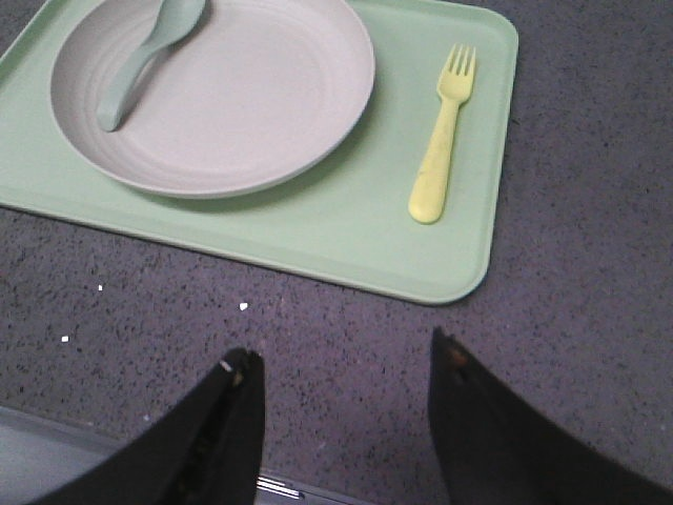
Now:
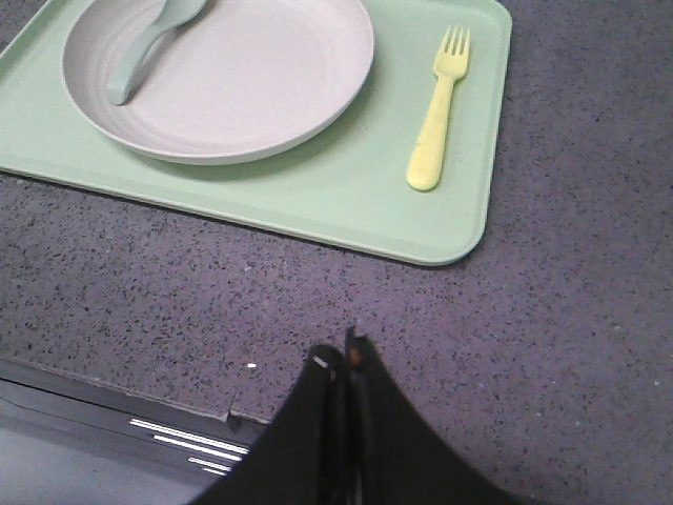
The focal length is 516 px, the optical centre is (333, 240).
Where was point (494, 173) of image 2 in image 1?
[498, 202]
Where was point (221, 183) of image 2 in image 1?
[217, 214]
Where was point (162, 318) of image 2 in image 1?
[156, 359]
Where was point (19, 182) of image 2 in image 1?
[8, 214]
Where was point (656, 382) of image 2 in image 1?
[662, 426]
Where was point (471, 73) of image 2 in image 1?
[476, 94]
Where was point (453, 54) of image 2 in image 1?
[458, 74]
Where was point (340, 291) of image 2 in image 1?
[339, 330]
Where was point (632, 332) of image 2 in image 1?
[639, 376]
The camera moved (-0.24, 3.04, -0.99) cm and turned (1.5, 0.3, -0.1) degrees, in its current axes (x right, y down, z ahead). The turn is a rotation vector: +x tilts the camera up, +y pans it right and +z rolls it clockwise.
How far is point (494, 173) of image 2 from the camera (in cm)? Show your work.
In image 1: (498, 202)
Lens distortion: small
Corrected for the turn = (498, 202) rotated by (-1.5, -0.3, 0.1) degrees = (495, 216)
Parallax in y = 216 - 173 = 43 px
Pixels from centre = 216 - 240 = -24 px
Depth = (focal length * move down - pixels from centre * move ahead) / parallax = (516 * 3.04 - (-24) * (-0.99)) / 43 = (1568.64 - 23.76) / 43 = 1544.88 / 43 = 35.9 cm
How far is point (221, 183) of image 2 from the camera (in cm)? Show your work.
In image 1: (217, 214)
Lens distortion: small
Corrected for the turn = (217, 214) rotated by (-1.5, -0.3, 0.1) degrees = (214, 227)
Parallax in y = 227 - 183 = 44 px
Pixels from centre = 227 - 240 = -13 px
Depth = (focal length * move down - pixels from centre * move ahead) / parallax = (516 * 3.04 - (-13) * (-0.99)) / 44 = (1568.64 - 12.87) / 44 = 1555.77 / 44 = 35.4 cm
